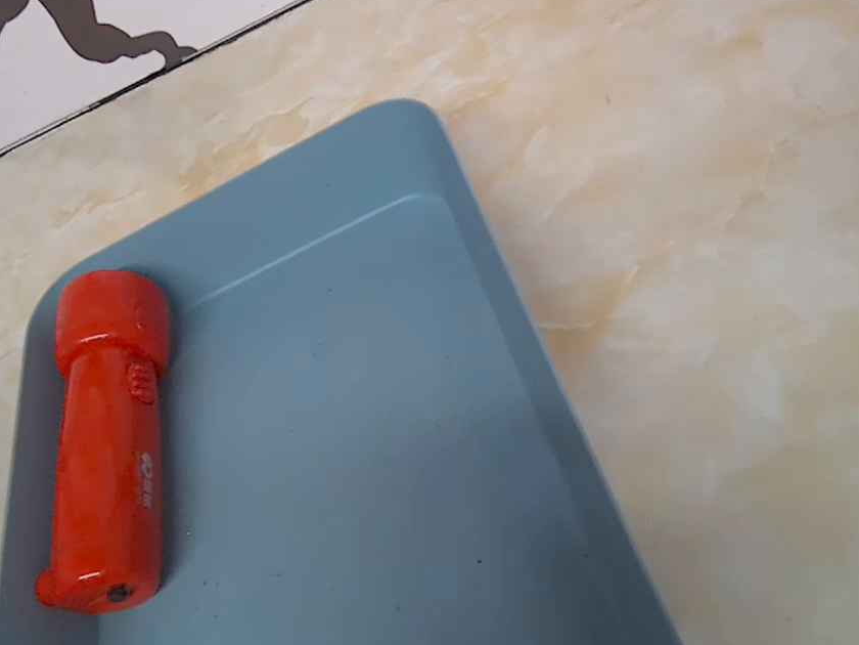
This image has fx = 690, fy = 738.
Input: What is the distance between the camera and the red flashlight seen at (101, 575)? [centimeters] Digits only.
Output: 22.7
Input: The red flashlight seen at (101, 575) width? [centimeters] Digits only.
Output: 3.6
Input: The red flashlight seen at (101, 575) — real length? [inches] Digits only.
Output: 4.9
